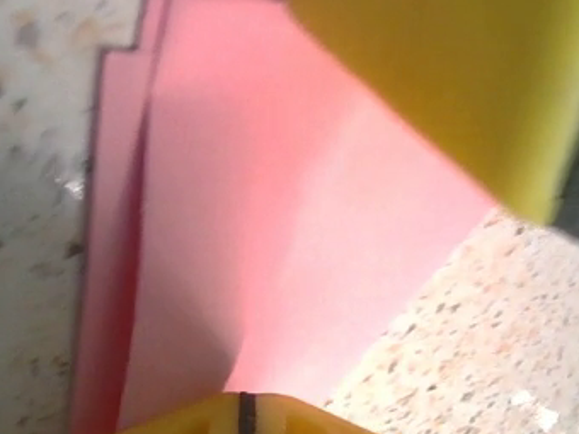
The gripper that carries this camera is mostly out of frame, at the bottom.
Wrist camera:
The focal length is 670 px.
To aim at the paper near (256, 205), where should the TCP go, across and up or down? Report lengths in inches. 0.0 inches to the right, 1.2 inches up
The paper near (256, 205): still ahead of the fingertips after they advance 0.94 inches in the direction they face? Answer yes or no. no
